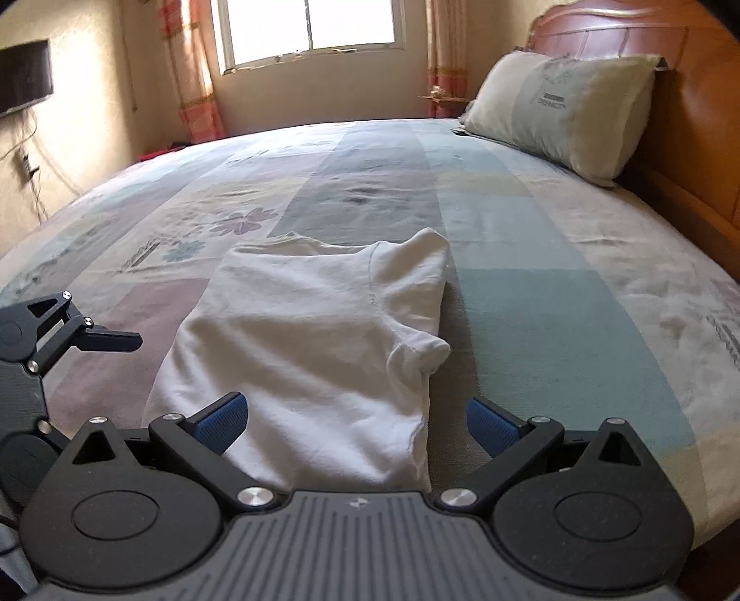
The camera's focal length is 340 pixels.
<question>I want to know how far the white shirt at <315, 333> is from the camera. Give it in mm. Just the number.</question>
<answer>238</answer>
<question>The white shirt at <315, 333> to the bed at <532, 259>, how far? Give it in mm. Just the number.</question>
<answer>263</answer>
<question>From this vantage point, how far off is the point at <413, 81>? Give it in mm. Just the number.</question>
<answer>1989</answer>
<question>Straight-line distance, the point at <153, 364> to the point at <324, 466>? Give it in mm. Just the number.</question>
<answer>194</answer>
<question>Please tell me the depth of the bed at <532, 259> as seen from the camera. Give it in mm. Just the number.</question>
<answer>348</answer>
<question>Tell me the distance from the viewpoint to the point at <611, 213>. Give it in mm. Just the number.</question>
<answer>427</answer>
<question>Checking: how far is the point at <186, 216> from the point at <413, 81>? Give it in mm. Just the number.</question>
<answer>2167</answer>
